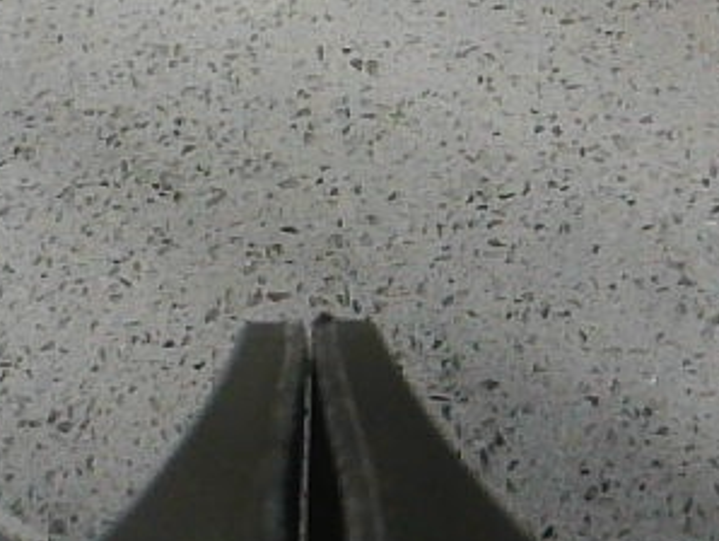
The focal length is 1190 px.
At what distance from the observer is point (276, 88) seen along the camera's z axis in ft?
0.83

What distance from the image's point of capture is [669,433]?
22.0 centimetres

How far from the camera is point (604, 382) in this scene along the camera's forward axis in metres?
0.22

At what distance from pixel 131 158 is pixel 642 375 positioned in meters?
0.11

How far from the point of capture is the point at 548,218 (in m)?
0.24

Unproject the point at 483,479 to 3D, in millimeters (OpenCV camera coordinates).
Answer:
(22, 36, 216)

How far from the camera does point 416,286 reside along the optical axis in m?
0.23

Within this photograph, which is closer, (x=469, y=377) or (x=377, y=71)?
(x=469, y=377)

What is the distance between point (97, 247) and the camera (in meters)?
0.24

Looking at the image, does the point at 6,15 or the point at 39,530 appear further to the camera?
the point at 6,15

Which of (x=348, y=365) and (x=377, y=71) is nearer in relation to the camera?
(x=348, y=365)

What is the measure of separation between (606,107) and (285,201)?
2.80 inches

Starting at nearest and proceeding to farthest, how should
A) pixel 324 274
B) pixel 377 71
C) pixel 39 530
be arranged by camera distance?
pixel 39 530, pixel 324 274, pixel 377 71

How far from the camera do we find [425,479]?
8.6 centimetres

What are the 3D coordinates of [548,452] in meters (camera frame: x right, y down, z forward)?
(0.033, 0.032, 0.218)

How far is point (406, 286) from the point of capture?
0.765ft

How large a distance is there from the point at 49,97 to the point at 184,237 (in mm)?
47

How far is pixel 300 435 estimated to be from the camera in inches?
3.66

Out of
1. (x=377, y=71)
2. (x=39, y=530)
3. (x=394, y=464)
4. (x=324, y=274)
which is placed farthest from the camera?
(x=377, y=71)

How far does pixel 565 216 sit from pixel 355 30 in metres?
0.06

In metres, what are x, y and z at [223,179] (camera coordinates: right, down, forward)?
(-0.028, -0.019, 0.244)

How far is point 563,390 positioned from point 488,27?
0.277ft

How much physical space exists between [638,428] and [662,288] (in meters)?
0.03
